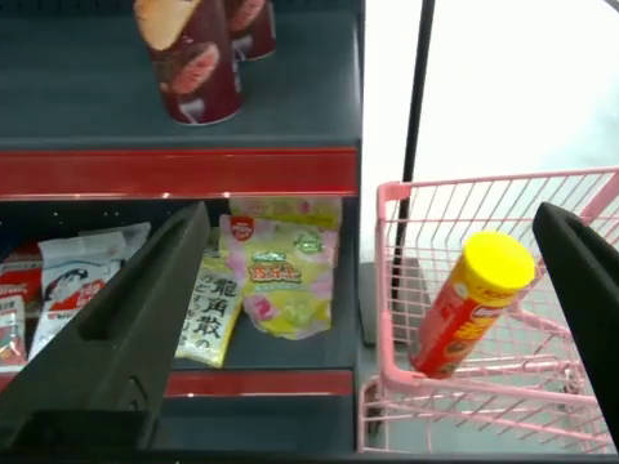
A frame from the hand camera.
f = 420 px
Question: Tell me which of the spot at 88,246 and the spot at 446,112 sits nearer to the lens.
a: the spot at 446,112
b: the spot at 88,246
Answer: b

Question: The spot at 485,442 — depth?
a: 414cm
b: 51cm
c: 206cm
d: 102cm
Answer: d

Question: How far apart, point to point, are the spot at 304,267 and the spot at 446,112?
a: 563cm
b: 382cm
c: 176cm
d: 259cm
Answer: c

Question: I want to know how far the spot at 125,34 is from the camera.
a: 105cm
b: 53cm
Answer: b

